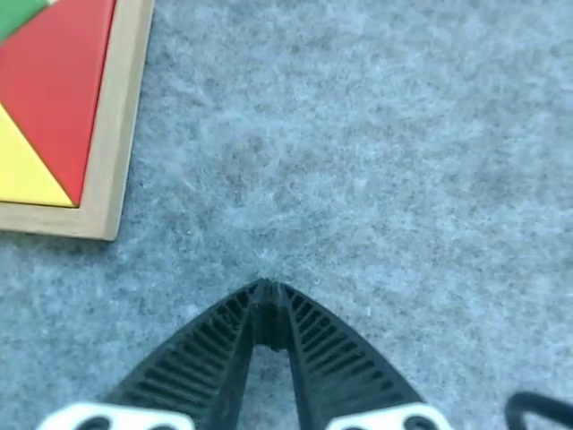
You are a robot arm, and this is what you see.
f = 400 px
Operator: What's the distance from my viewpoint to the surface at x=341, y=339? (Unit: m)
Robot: 0.098 meters.
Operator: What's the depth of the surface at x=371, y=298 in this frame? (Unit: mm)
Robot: 128 millimeters.
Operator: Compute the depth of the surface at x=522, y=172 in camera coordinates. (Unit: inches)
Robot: 5.1 inches.
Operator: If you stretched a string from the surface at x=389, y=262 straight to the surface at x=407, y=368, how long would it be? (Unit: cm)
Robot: 3.3 centimeters.
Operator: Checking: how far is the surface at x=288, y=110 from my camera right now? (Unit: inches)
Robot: 5.5 inches.
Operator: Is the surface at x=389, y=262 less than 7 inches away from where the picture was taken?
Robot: Yes.
